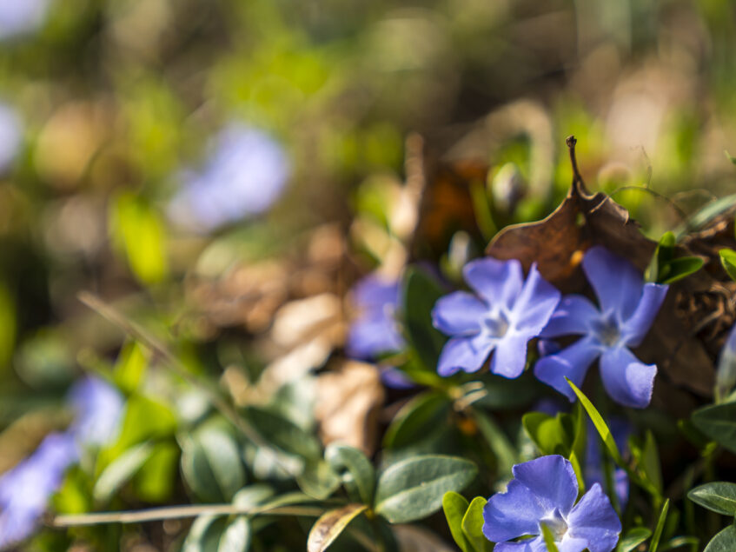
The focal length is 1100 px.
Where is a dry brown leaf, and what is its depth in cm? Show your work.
Location: (349, 404)
Edge pixels: (348, 443), (353, 361)
Size in pixels = sqrt((353 - 348)^2 + (443 - 361)^2) = 82 px
Real size ≈ 2.2 cm
Depth = focal length * real size / size in pixels = 1100 * 2.2 / 82 = 29.5 cm
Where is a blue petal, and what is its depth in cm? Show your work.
Location: (568, 365)
Edge pixels: (546, 382), (599, 341)
Size in pixels = sqrt((599 - 546)^2 + (382 - 341)^2) = 67 px
Real size ≈ 1.4 cm
Depth = focal length * real size / size in pixels = 1100 * 1.4 / 67 = 23.0 cm
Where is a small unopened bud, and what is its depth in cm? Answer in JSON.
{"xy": [731, 357], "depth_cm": 22.8}
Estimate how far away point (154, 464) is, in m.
0.28
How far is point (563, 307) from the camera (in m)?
0.24
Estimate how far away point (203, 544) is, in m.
0.25
